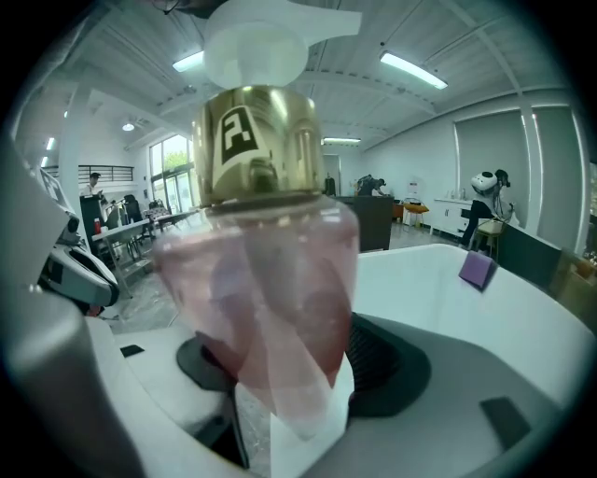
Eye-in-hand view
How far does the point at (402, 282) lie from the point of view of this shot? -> 0.40m.
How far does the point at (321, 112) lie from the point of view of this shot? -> 2.81m.
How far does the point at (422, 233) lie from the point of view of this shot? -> 2.57m.
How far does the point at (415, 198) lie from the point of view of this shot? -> 3.21m.
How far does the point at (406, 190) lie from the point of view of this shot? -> 3.53m.
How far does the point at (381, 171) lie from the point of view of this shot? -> 4.47m.
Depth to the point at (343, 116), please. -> 2.97m.
